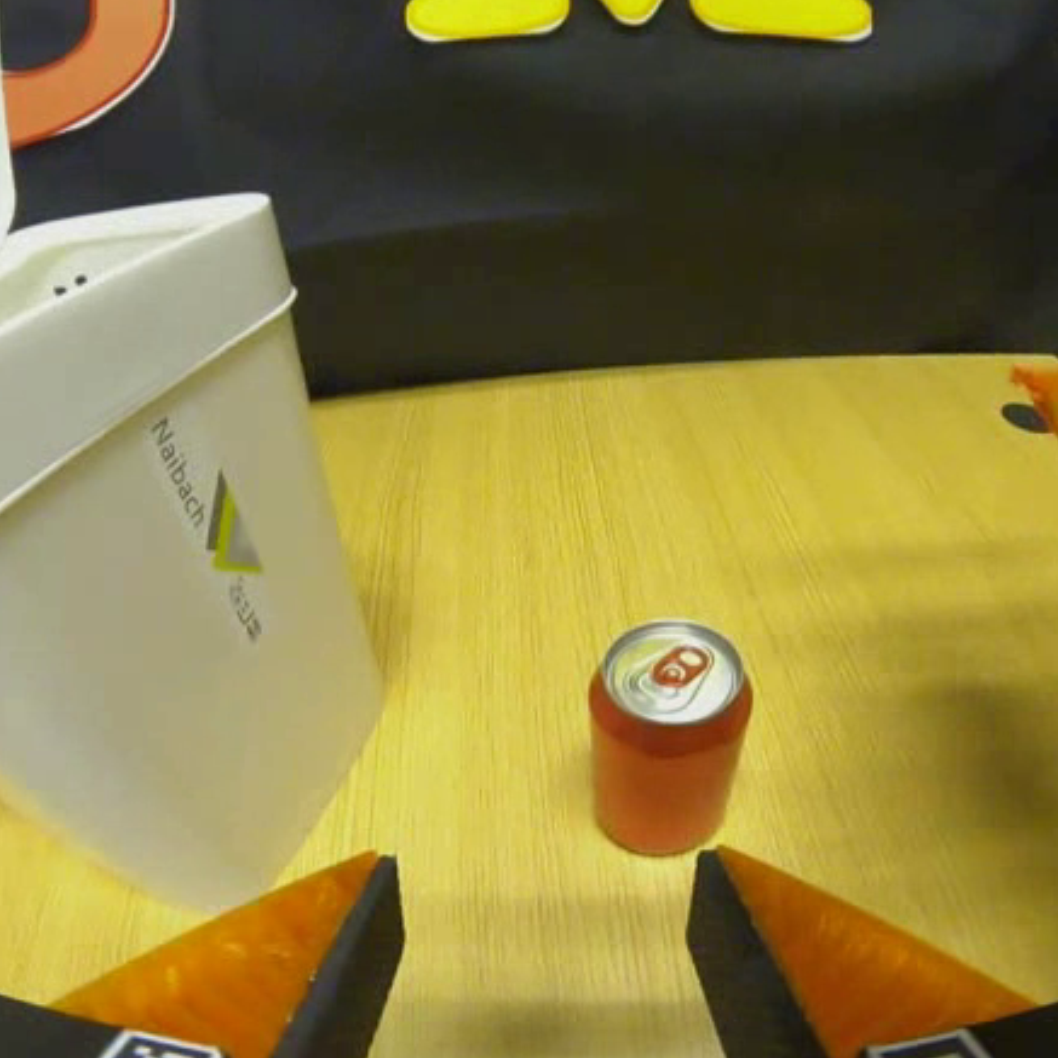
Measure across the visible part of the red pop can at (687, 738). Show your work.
Real size ≈ 5.3 cm
Edge pixels: (594, 738), (744, 738)
Apparent size = 744 - 594 = 150 px
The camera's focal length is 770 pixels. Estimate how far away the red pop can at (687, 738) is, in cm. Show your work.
Distance from the camera = focal length · real size / apparent size = 770 · 5.3 / 150 = 27.2 cm
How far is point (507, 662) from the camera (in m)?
0.418
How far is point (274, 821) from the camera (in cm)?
30.1
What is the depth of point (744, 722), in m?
0.269
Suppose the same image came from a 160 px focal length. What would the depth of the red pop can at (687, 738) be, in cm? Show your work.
Distance from the camera = focal length · real size / apparent size = 160 · 5.3 / 150 = 5.7 cm
